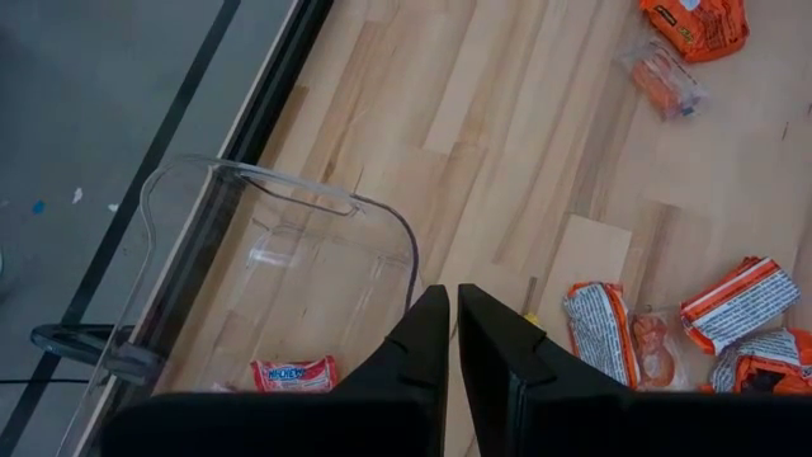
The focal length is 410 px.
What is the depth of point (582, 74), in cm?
31.2
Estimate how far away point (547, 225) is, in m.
0.289
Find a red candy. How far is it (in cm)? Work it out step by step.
Location: (297, 376)
Edge pixels: (254, 378), (336, 373)
Span in the image = √((336 - 254)² + (378 - 373)²) = 82 px
Real span ≈ 6.1 cm
Depth = focal length · real span / span in the image = 410 · 6.1 / 82 = 30.5 cm
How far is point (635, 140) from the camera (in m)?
0.292
